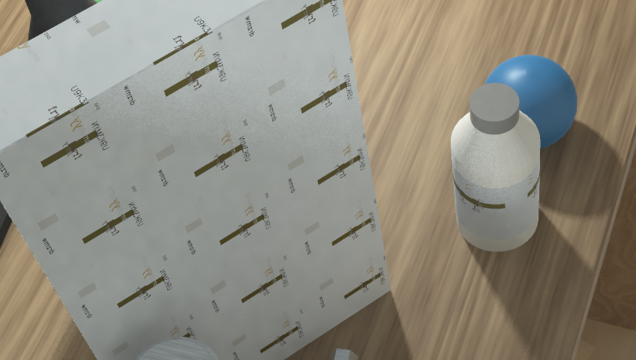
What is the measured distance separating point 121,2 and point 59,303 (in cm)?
33.3

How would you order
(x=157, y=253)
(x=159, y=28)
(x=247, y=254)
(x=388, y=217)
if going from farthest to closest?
(x=388, y=217) → (x=247, y=254) → (x=157, y=253) → (x=159, y=28)

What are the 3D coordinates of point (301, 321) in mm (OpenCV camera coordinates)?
(-11, 90, 774)

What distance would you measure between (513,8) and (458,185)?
0.22 meters

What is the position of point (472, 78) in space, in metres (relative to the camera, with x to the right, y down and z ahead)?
(0.115, -0.076, 0.912)

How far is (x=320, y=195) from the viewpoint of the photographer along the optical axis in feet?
2.27

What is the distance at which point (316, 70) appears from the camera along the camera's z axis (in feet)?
2.02

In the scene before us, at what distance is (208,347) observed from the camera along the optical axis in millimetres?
659

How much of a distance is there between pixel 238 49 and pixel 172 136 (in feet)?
0.18

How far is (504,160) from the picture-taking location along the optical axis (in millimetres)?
746

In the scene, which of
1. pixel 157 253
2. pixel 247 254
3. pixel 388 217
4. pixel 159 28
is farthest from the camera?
pixel 388 217

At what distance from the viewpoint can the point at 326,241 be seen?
0.73 meters

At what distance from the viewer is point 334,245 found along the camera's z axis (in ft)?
2.42

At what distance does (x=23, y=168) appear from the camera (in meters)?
0.54

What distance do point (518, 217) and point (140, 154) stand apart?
0.30 m

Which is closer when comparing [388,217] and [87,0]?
[87,0]

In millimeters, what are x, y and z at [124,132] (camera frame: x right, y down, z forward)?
(-90, -22, 565)

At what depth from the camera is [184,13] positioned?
1.842 feet

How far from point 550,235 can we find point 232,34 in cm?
34.4

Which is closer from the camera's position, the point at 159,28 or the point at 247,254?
the point at 159,28

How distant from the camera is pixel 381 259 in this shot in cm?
78.0

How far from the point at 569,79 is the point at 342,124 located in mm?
241

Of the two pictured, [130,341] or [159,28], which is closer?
[159,28]
